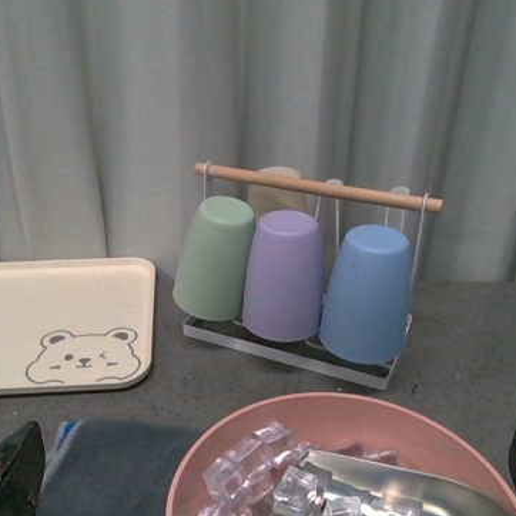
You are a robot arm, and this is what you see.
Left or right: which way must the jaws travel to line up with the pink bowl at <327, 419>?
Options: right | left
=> right
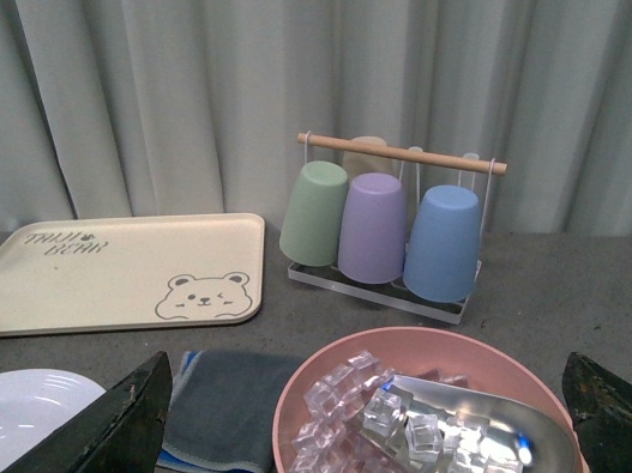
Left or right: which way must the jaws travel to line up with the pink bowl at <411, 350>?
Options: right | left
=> right
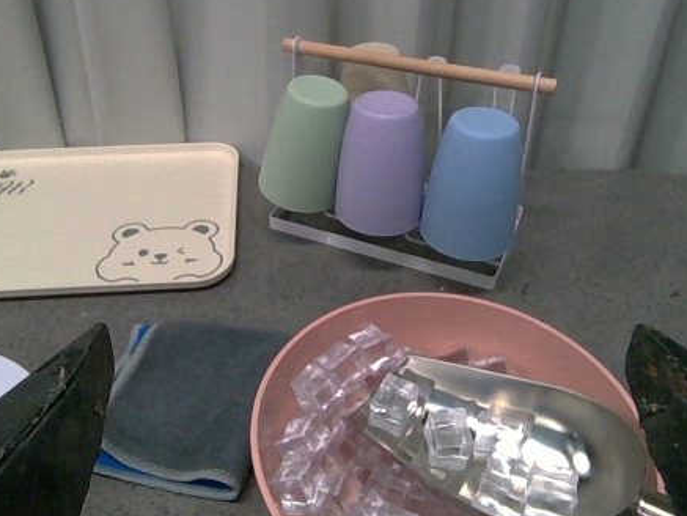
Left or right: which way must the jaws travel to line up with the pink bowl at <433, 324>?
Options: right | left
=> right
